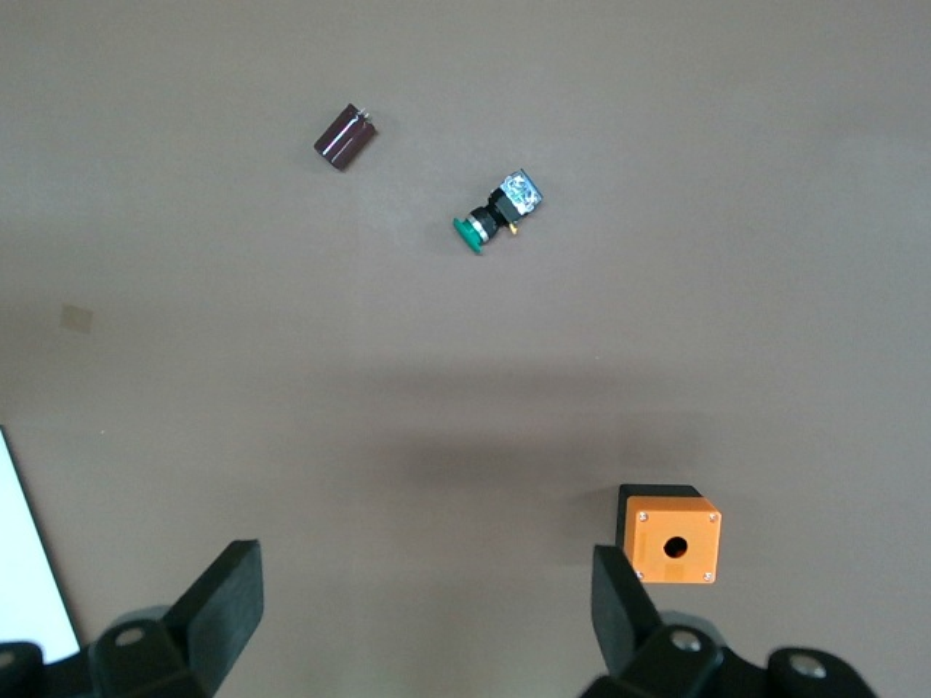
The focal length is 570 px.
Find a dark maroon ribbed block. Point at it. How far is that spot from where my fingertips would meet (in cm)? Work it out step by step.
Where the fingertips would meet: pixel (432, 556), depth ≈ 16.4 cm
Dark maroon ribbed block: pixel (351, 131), depth ≈ 49.6 cm
Forward = object depth - fingertip depth = 49.6 - 16.4 = 33.2 cm
Right of the fingertips ≈ -9.3 cm
Down from the fingertips ≈ -25.4 cm
Straight-line distance = sqrt(forward^2 + right^2 + down^2) = sqrt(33.2^2 + (-9.3)^2 + (-25.4)^2) = 42.8 cm
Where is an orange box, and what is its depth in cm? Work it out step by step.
Position in the image: (666, 524)
Edges: (667, 582), (669, 487)
Apparent span = sqrt((669 - 667)^2 + (582 - 487)^2) = 95 px
True span ≈ 8.9 cm
Depth = focal length * true span / apparent span = 570 * 8.9 / 95 = 53.4 cm
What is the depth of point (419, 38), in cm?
50.3
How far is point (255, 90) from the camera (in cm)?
51.2
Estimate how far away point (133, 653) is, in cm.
10.1
